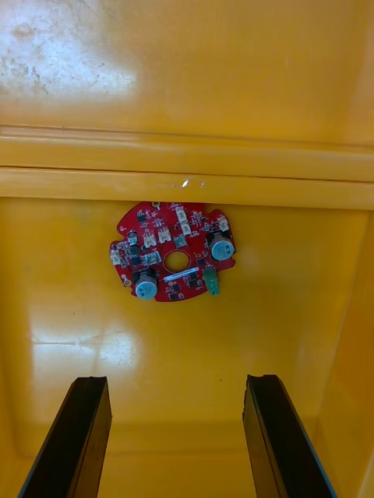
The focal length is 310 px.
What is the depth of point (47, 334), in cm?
25.7
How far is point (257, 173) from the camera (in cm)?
16.1
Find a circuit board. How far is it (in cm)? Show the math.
Position in the image: (148, 236)
Edge pixels: (110, 250), (231, 253)
Size in the image = √((231 − 110)² + (253 − 250)²) = 121 px
Actual size ≈ 8.8 cm
Depth = focal length × actual size ÷ size in the image = 310 × 8.8 ÷ 121 = 22.5 cm
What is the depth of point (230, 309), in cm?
26.0
